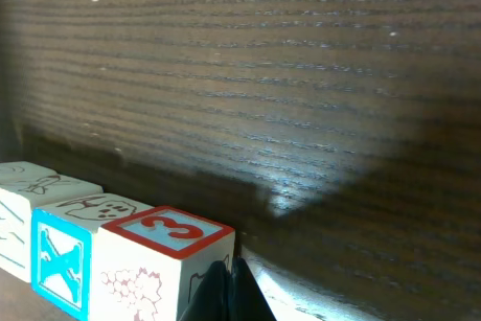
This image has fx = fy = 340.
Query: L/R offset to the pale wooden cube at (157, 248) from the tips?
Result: 1.5 cm to the left
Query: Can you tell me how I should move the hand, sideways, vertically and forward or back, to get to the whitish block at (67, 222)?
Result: 4.5 cm to the left, 1.3 cm up, 1.2 cm forward
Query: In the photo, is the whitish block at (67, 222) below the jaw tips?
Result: no
